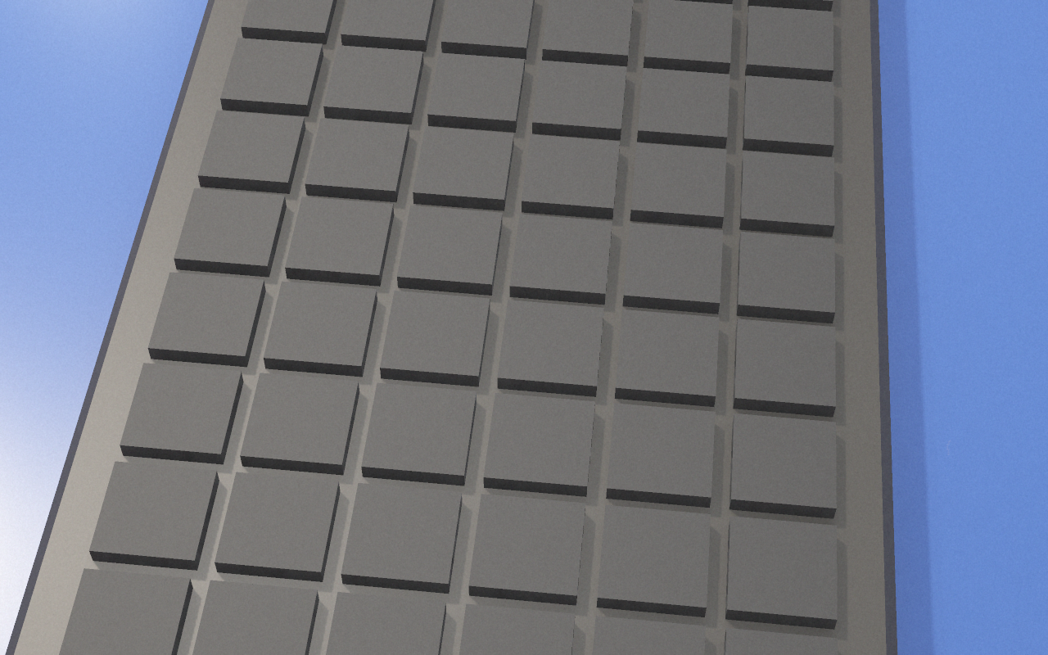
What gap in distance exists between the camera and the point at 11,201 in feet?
1.08

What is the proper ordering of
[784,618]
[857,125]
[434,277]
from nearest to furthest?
[784,618], [434,277], [857,125]

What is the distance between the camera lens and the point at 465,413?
279 mm

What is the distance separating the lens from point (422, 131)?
12.61 inches

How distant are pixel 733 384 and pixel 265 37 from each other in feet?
0.38

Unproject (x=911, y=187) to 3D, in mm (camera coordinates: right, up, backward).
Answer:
(73, 26, -331)

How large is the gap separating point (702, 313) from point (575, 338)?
2.3 cm

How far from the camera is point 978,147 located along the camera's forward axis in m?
0.34

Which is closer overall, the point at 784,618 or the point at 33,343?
the point at 784,618

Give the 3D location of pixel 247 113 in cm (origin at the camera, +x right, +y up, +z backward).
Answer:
(-5.0, 3.9, -31.9)

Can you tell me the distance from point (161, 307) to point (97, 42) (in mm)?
87

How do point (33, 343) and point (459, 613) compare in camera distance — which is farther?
point (33, 343)

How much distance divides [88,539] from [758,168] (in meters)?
0.13

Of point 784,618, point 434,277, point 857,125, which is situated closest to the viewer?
point 784,618

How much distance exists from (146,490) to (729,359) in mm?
96

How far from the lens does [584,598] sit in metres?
0.26

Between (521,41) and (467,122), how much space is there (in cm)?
2.2

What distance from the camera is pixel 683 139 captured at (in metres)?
0.32

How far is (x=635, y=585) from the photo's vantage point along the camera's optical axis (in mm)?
260

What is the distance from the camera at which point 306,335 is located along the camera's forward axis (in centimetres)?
28.8

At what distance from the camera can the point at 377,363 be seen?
28.8 cm

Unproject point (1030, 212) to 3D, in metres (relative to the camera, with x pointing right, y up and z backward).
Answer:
(0.094, 0.021, -0.327)

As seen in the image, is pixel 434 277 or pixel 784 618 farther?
pixel 434 277
